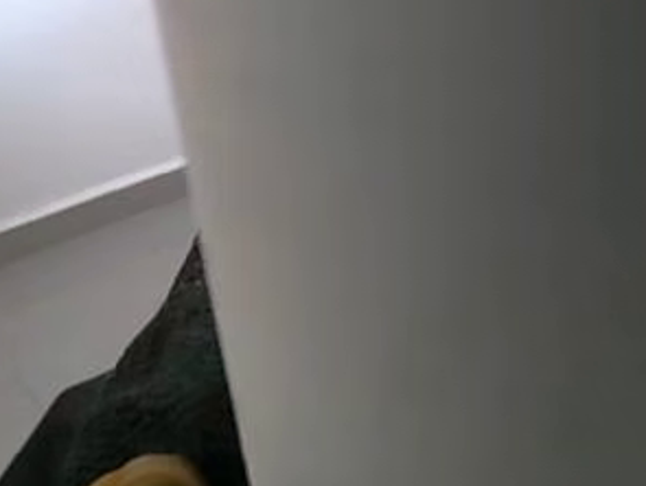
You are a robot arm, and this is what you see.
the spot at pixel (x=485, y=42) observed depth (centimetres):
3.8
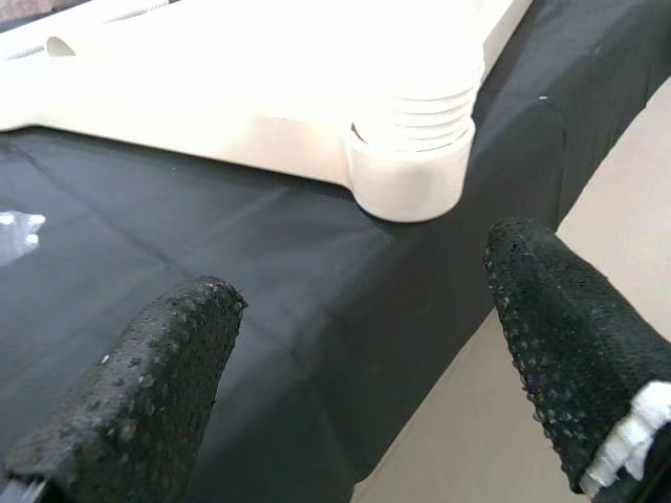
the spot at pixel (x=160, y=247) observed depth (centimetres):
21.3
